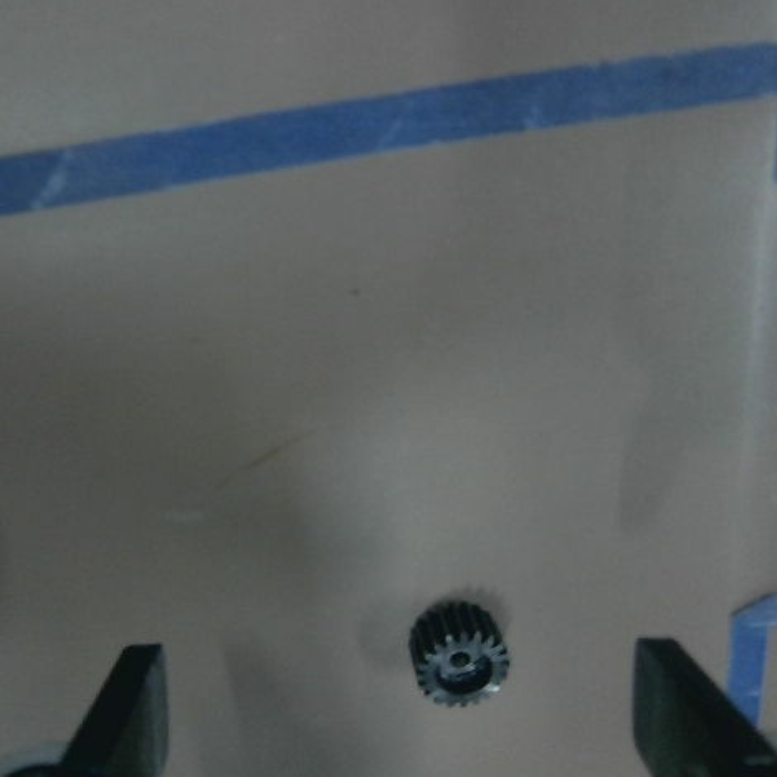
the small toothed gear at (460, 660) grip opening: 2.2 cm.
